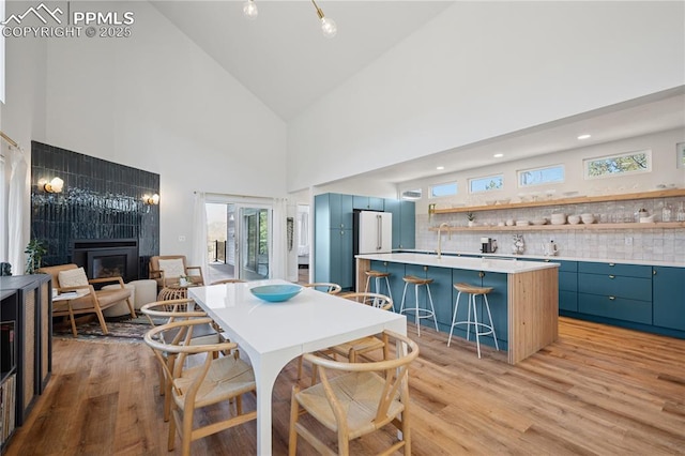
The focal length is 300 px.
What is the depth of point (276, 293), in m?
2.090
